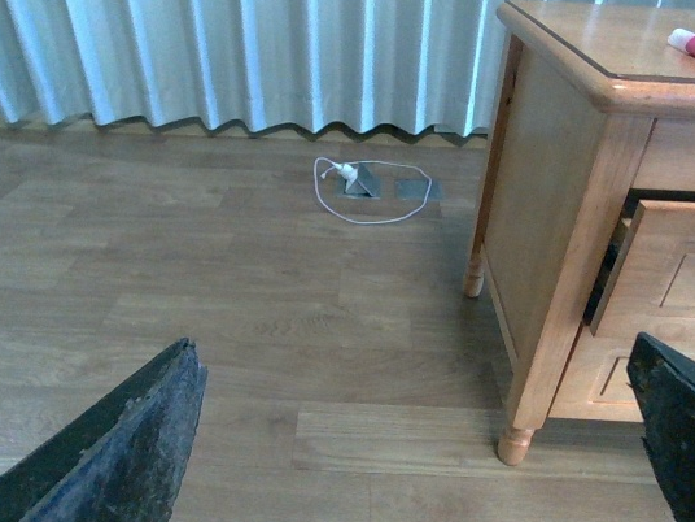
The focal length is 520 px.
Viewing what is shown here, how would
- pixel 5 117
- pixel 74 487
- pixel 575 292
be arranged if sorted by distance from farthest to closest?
pixel 5 117
pixel 575 292
pixel 74 487

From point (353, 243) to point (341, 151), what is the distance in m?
0.517

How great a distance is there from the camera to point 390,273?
1062 mm

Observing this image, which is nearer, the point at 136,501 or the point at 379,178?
the point at 136,501

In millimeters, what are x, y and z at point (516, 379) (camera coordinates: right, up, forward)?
(204, -143, 620)

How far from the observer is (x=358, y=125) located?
1.607 meters

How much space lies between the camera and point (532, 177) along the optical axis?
1.951 feet

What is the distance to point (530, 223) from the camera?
0.595m

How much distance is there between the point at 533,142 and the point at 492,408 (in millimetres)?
402

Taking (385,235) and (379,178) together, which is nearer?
(385,235)

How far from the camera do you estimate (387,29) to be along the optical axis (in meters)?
1.468

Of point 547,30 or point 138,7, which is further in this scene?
point 138,7

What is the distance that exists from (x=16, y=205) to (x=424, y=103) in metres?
1.146

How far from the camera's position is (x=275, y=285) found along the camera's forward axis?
102.0 centimetres

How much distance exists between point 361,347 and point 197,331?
0.286m

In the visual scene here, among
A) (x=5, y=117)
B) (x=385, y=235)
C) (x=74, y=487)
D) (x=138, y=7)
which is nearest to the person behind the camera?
(x=74, y=487)

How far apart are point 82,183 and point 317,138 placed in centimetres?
69.4

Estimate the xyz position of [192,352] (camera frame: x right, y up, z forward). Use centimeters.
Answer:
(-2.8, -1.7, 9.5)

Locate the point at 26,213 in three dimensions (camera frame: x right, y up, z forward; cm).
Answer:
(-75.3, 11.1, 122.0)

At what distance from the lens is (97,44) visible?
1492 millimetres

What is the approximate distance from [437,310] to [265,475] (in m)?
0.440

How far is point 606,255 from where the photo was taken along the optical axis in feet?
1.563

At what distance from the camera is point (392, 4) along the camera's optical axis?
4.708 feet
